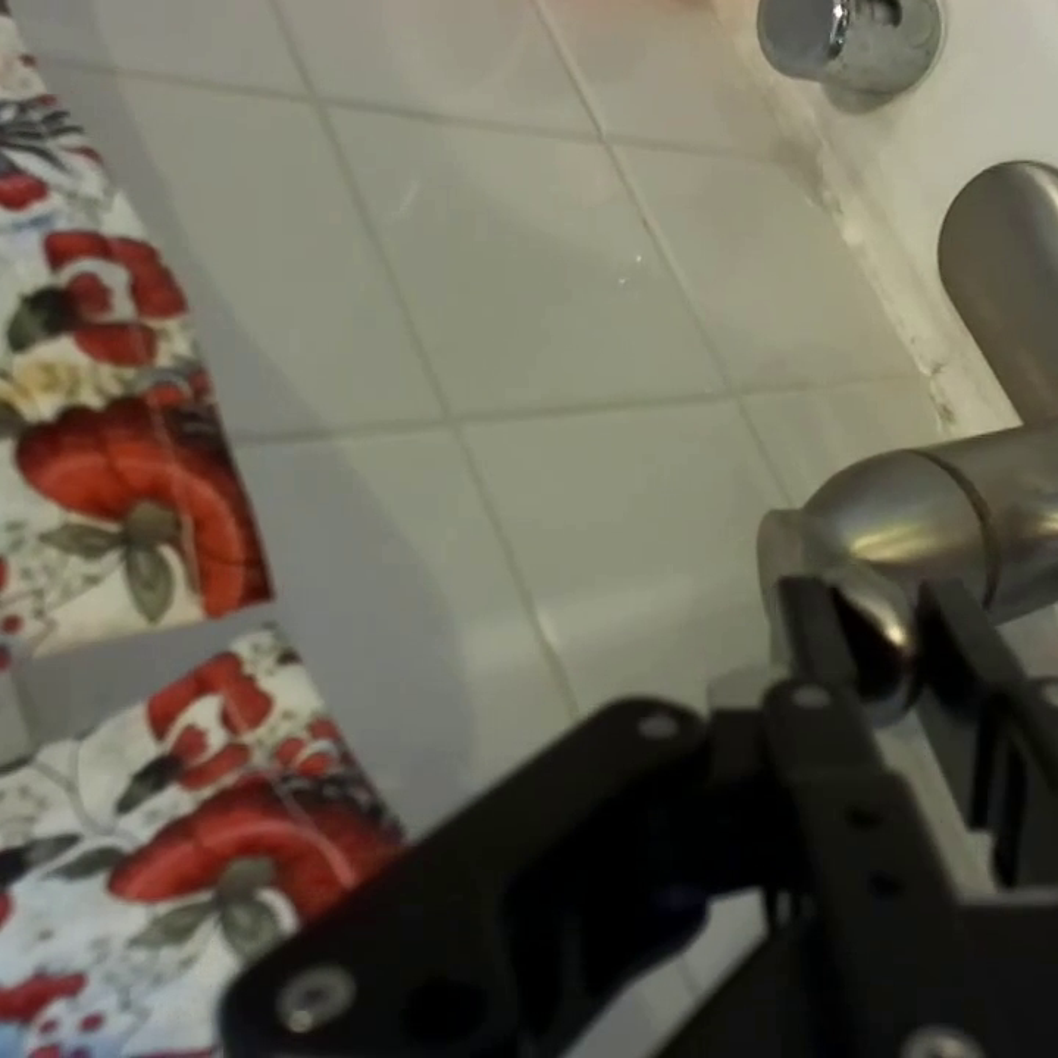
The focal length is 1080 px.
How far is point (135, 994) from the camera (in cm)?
12.1
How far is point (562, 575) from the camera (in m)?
0.286
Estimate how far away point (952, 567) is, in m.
0.254
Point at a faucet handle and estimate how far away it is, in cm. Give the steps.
Pixel: (854, 46)
Edges: (761, 47), (938, 47)
Size in pixels = 938 - 761 = 177 px
Actual size ~ 7.0 cm
Distance = focal length * actual size / size in pixels = 1080 * 7.0 / 177 = 42.7 cm
